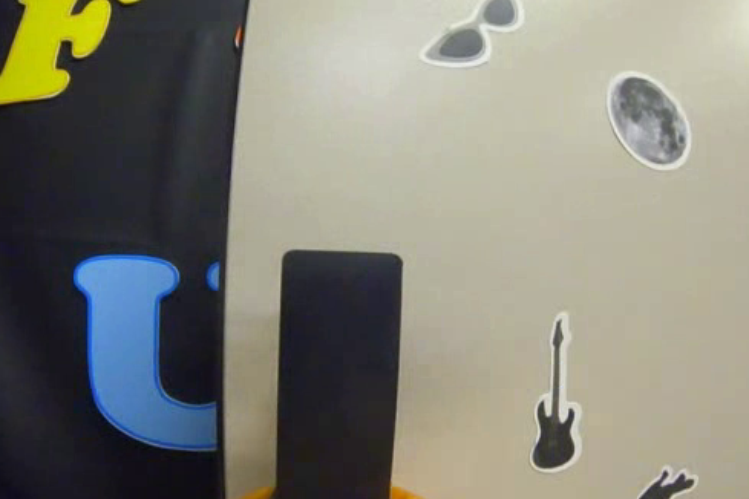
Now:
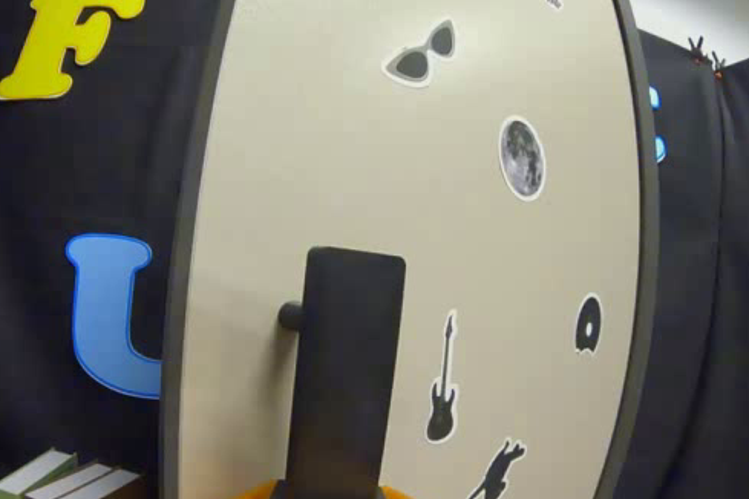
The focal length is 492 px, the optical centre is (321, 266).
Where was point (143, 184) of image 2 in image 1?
[161, 194]
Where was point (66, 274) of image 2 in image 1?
[77, 305]
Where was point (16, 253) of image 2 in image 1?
[17, 283]
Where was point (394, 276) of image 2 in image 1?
moved
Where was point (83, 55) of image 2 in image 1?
[81, 48]
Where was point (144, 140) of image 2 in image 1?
[159, 140]
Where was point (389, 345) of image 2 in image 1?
moved
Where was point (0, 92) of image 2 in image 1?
out of view
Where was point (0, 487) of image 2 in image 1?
out of view
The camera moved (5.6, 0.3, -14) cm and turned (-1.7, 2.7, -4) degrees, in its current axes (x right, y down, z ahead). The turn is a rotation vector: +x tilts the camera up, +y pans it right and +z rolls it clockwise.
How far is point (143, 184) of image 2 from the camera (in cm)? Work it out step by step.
Match in image 1: (161, 194)
Lens distortion: too large to triangulate
Depth ≈ 80.8 cm
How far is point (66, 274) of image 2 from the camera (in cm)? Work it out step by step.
Match in image 1: (77, 305)
Lens distortion: too large to triangulate
Depth ≈ 79.2 cm
